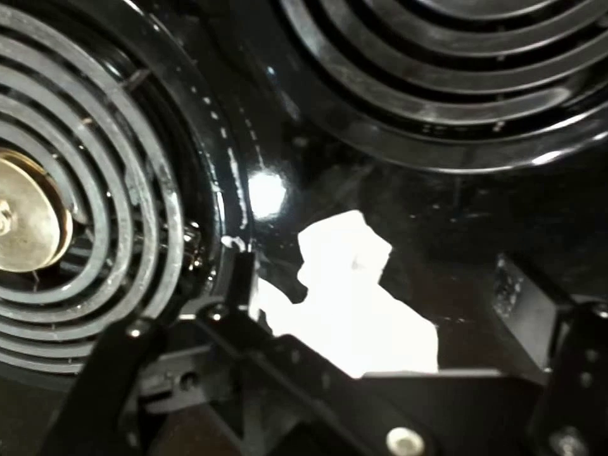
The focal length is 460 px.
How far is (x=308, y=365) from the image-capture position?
0.294ft

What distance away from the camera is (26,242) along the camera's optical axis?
0.727 feet

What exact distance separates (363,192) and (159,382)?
122 mm

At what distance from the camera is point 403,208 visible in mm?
202

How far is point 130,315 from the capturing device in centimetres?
23.6

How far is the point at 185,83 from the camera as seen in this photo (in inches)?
7.43

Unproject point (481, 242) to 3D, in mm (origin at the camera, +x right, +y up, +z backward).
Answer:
(78, -6, -205)

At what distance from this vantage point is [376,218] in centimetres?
20.6

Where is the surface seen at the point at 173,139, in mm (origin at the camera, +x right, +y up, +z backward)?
(-56, 38, -200)

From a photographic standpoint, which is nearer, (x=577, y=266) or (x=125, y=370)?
(x=125, y=370)

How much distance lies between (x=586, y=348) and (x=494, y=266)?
11.3cm

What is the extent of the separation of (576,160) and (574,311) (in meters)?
0.08

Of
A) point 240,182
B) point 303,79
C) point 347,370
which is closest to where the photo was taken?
point 303,79

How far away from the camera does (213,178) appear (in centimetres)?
20.6

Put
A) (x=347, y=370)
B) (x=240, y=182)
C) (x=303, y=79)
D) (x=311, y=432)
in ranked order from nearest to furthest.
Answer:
(x=311, y=432), (x=303, y=79), (x=240, y=182), (x=347, y=370)

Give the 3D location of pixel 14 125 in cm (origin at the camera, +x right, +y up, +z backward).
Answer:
(-12.7, 4.5, -20.1)

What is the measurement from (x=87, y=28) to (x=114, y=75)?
0.070 feet

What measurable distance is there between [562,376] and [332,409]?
45 millimetres

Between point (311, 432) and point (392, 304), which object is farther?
point (392, 304)

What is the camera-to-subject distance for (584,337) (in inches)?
4.03

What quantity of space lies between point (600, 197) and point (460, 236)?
0.06 m

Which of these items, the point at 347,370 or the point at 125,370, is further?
the point at 347,370

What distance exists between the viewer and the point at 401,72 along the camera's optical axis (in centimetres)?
17.5
